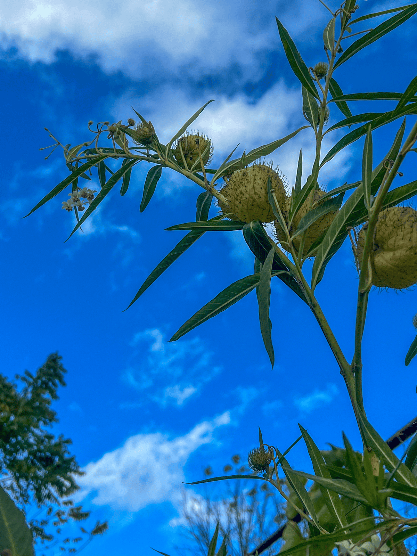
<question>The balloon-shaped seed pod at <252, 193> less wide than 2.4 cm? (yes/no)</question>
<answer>no</answer>
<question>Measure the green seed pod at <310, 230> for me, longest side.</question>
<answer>roughly 6.2 cm</answer>
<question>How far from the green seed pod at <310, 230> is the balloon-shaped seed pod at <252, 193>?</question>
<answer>roughly 6.1 cm</answer>
